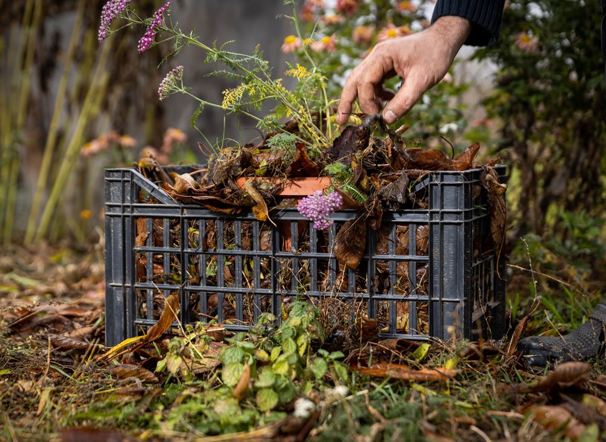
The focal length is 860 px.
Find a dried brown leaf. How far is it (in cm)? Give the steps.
Pixel: (407, 372)
Edge pixels: (351, 367), (456, 375)
Size in the image = sqrt((456 - 351)^2 + (375 - 367)^2) = 105 px
Physical size ≈ 10.2 cm
Distance from the camera = focal length * physical size / size in the image = 860 * 10.2 / 105 = 83.5 cm
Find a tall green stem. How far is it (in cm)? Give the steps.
Pixel: (76, 139)
Edge pixels: (37, 239), (110, 43)
Size in the image = sqrt((110 - 37)^2 + (239 - 43)^2) = 209 px
Physical size ≈ 49.7 cm
Distance from the camera = focal length * physical size / size in the image = 860 * 49.7 / 209 = 204.5 cm
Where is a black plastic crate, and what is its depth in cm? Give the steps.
Pixel: (302, 263)
Edge pixels: (108, 257), (502, 269)
Size in the image = sqrt((502 - 108)^2 + (269 - 257)^2) = 394 px
Physical size ≈ 42.7 cm
Distance from the camera = focal length * physical size / size in the image = 860 * 42.7 / 394 = 93.2 cm
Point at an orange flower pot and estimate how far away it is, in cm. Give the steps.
Pixel: (293, 185)
Edge pixels: (236, 181), (329, 186)
Size in the image = sqrt((329 - 236)^2 + (186 - 181)^2) = 93 px
Physical size ≈ 10.0 cm
Distance from the camera = focal length * physical size / size in the image = 860 * 10.0 / 93 = 92.5 cm
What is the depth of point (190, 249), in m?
0.95
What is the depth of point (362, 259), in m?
0.90
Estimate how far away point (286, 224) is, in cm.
92.9
